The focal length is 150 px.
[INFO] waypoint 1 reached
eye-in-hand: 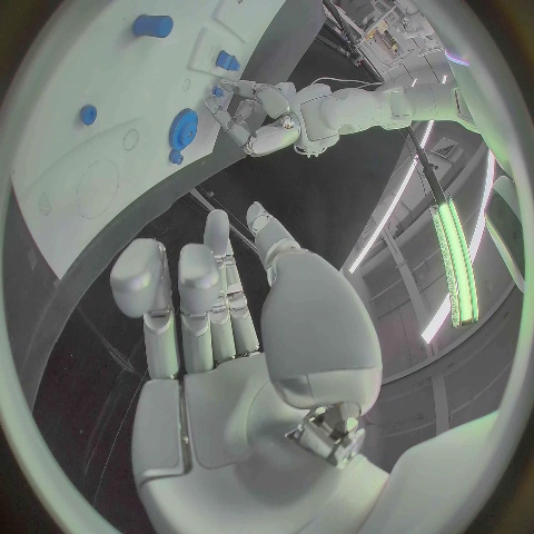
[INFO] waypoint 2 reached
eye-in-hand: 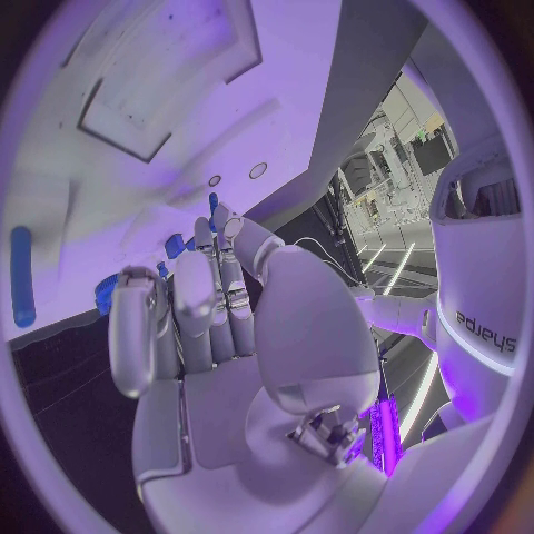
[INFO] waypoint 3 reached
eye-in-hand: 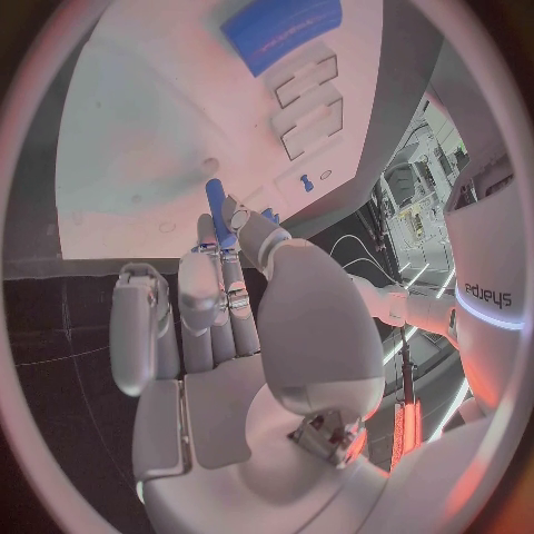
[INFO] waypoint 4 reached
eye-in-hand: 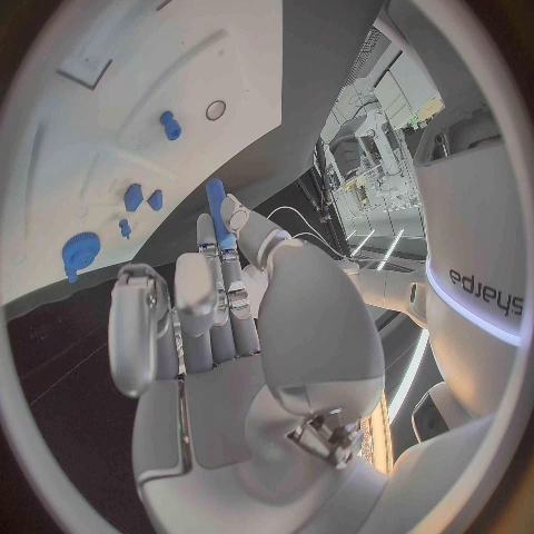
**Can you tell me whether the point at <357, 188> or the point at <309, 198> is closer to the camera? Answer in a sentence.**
The point at <309, 198> is closer.

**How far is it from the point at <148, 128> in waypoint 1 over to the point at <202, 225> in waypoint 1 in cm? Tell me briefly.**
Roughly 68.3 cm.

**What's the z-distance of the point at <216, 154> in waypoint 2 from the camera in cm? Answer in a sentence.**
Its depth is about 10.1 cm.

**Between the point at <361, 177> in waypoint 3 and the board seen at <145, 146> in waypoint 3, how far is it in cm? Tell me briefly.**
Somewhere around 43.3 cm.

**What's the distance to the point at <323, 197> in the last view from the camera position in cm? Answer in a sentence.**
It's about 64.0 cm away.

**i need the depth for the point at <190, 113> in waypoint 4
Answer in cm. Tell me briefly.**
Close to 10.5 cm.

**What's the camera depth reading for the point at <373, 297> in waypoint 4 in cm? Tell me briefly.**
Somewhere near 36.7 cm.

